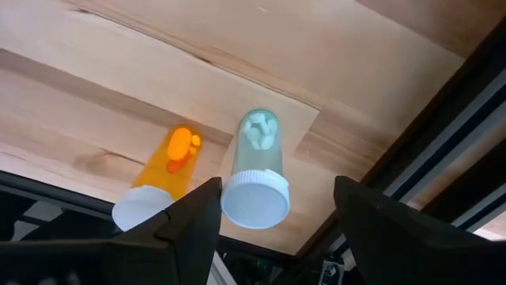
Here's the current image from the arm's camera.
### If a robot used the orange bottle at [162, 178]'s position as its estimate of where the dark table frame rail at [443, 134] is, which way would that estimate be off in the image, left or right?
Left.

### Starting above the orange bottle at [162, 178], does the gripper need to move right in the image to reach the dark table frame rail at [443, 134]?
Yes.

